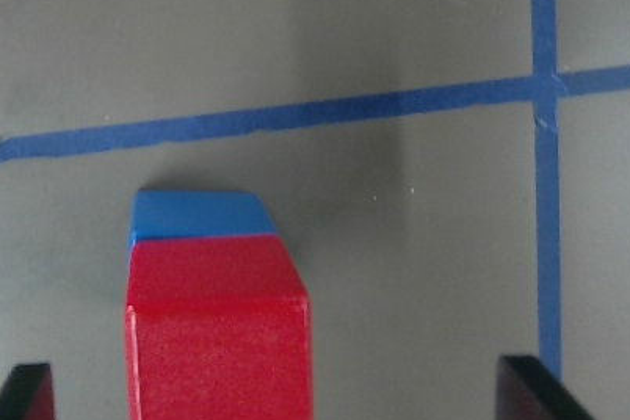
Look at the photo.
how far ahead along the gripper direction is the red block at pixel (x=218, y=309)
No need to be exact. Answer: 3 cm
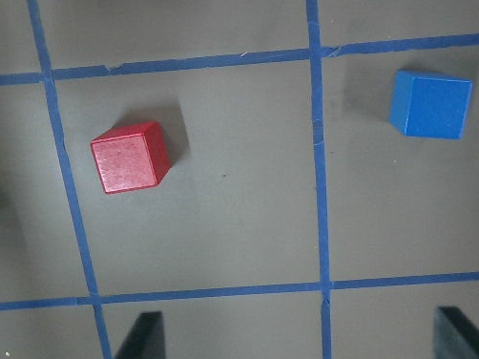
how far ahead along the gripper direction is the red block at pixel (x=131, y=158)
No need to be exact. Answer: 22 cm
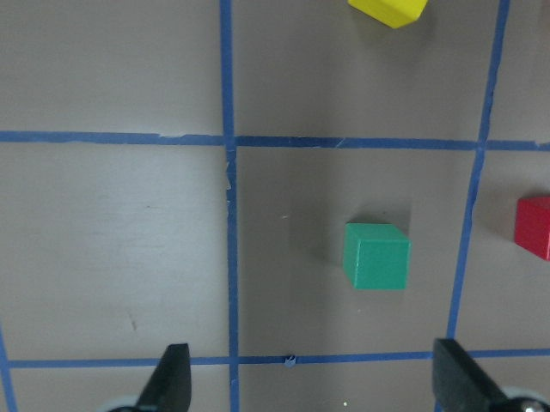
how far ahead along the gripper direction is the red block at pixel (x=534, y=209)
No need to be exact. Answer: 23 cm
